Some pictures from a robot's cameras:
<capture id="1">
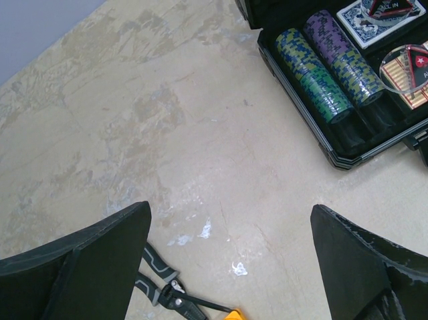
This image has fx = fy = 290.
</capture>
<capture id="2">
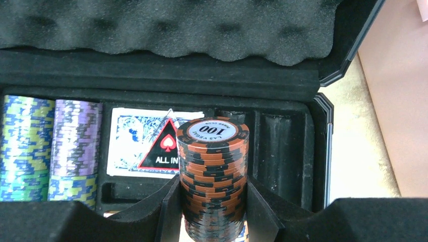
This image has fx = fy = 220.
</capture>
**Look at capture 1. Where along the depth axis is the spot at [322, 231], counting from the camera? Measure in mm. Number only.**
121

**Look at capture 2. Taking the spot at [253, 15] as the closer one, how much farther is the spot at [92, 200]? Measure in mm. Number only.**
39

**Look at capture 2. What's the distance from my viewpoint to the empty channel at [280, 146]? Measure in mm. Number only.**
231

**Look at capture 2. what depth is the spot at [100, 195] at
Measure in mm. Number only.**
210

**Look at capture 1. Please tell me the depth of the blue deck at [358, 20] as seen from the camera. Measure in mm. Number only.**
364

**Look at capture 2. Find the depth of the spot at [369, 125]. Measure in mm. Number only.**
244

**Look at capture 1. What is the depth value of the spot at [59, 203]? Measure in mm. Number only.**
495

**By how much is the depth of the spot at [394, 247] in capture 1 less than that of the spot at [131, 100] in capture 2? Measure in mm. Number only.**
118

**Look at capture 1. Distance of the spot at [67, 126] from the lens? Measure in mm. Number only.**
521

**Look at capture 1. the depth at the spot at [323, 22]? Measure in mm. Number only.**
359

